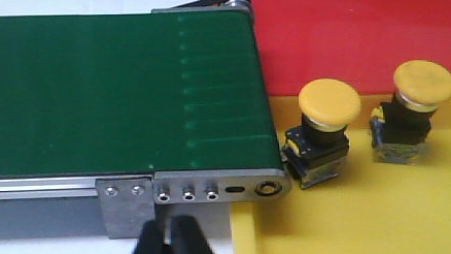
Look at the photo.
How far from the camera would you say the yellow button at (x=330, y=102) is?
roughly 31.5 cm
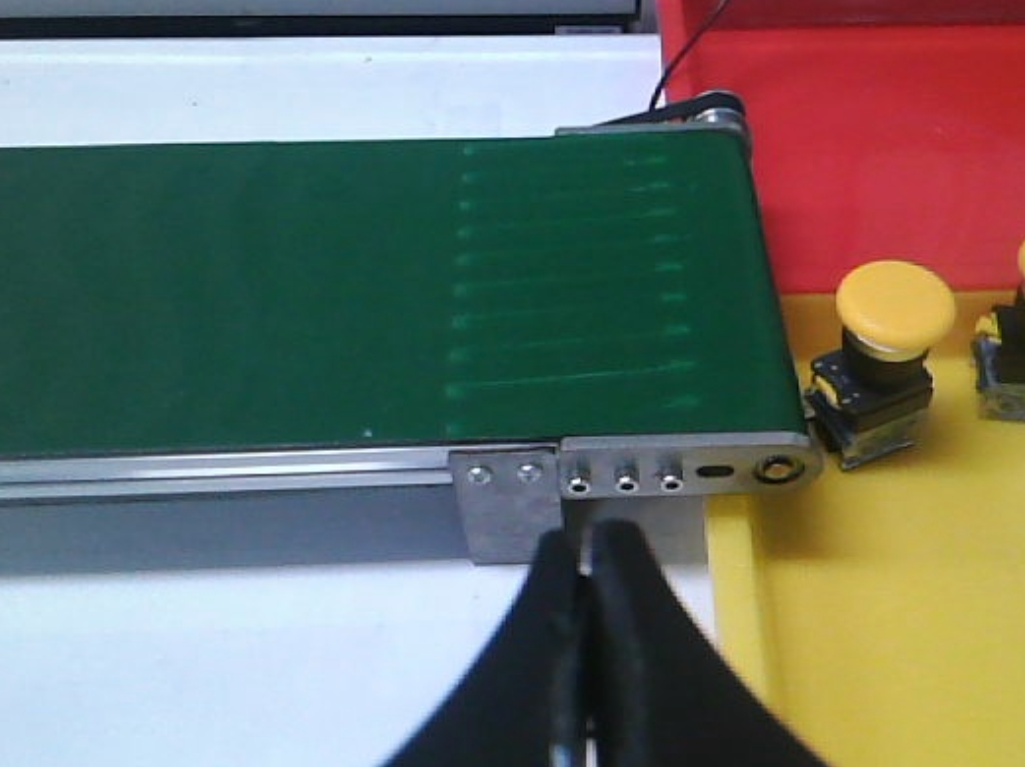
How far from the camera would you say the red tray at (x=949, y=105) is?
roughly 51.0 cm
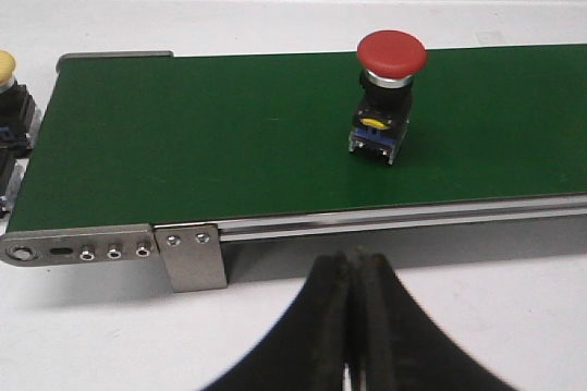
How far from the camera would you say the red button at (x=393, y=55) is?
roughly 28.5 cm
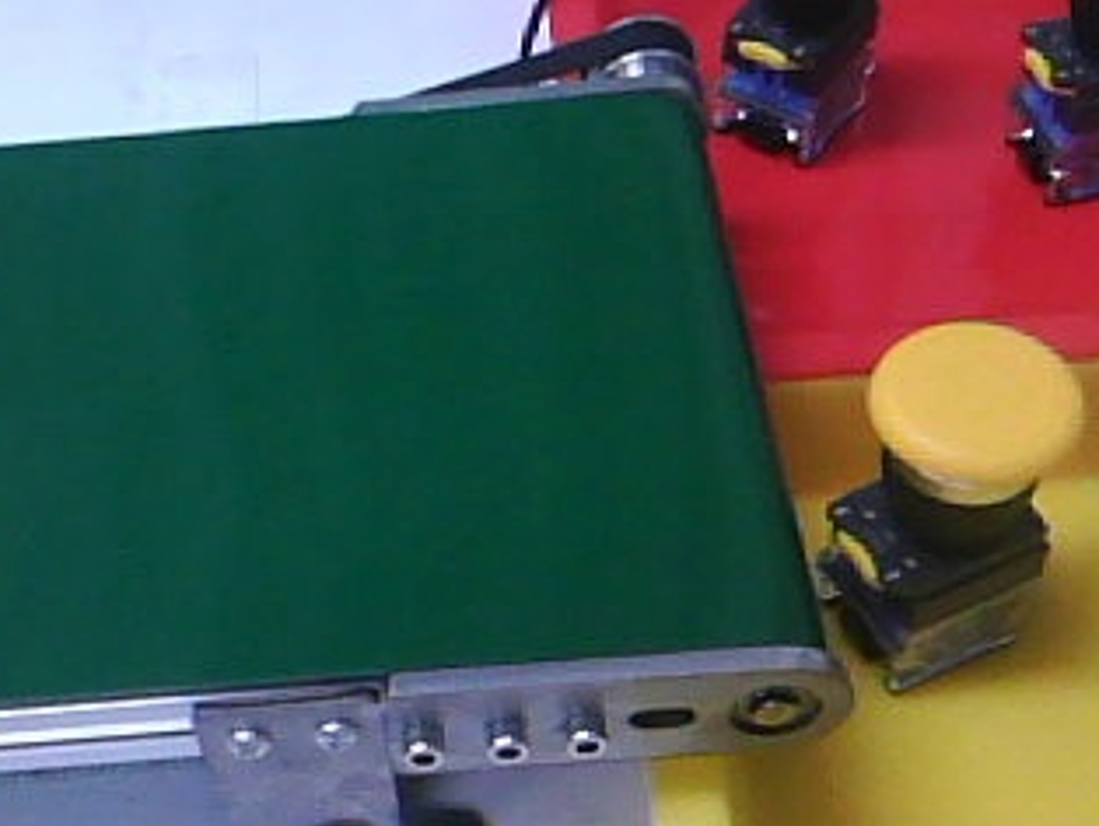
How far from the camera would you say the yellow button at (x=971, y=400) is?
roughly 31.6 cm
